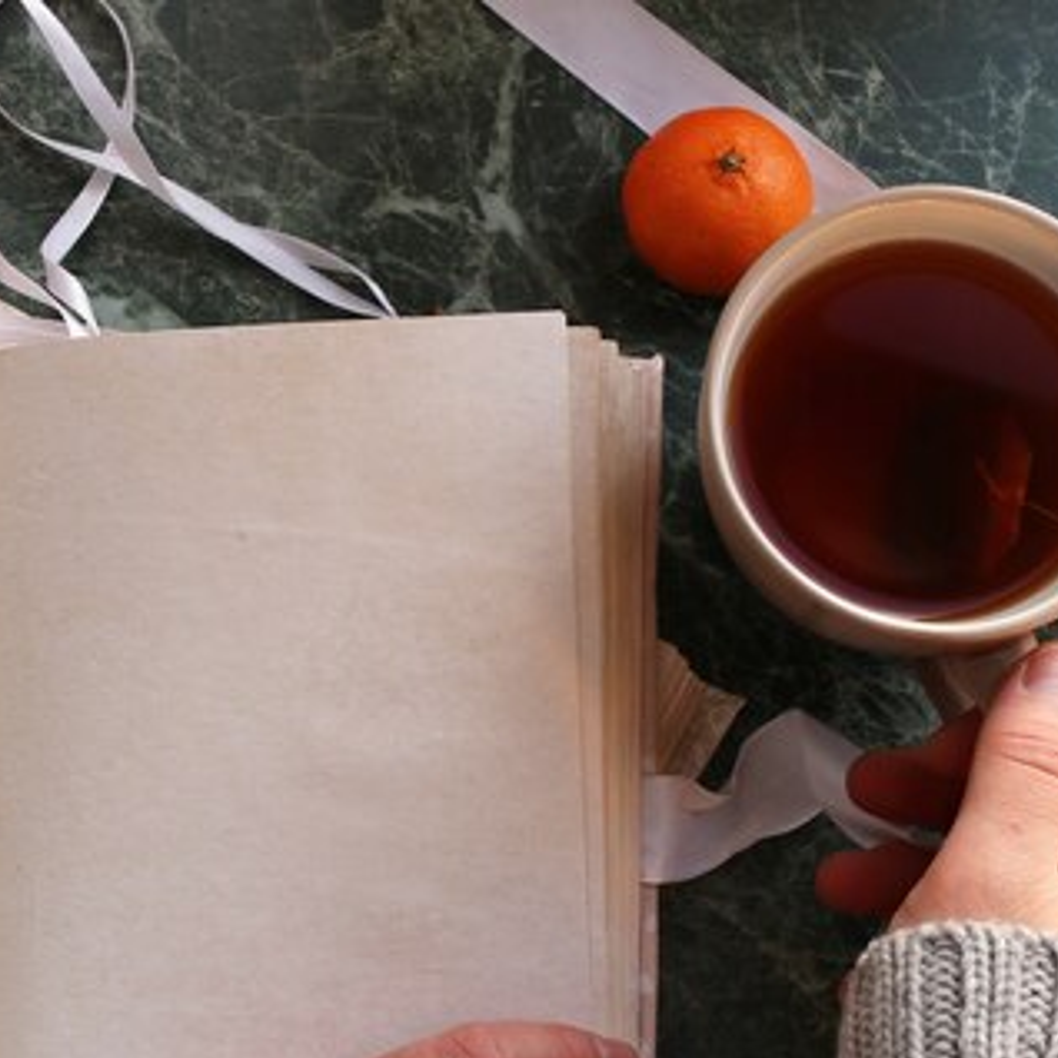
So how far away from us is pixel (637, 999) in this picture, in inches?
27.9 inches

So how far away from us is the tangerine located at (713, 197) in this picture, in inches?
28.0 inches

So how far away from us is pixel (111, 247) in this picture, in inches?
29.3 inches

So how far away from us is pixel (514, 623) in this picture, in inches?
27.3 inches

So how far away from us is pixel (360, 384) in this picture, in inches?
27.2 inches

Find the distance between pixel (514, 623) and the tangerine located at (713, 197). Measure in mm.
101 millimeters

